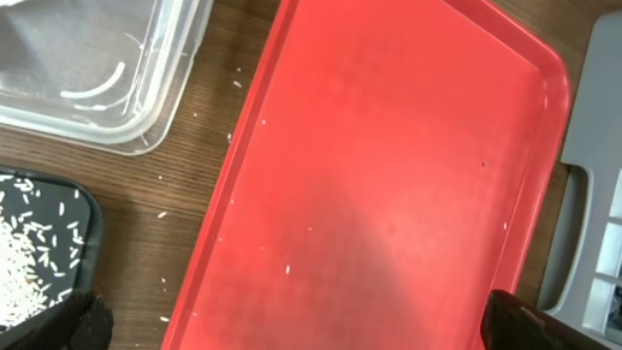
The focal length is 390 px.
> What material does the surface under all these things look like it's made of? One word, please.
Wood
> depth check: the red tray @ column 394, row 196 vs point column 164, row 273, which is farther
The red tray @ column 394, row 196.
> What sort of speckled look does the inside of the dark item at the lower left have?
It is speckled with lots of small, white, rice-like grains.
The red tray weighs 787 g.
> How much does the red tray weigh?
The red tray weighs 787 g.
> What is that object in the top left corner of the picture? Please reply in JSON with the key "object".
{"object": "clear plastic container"}
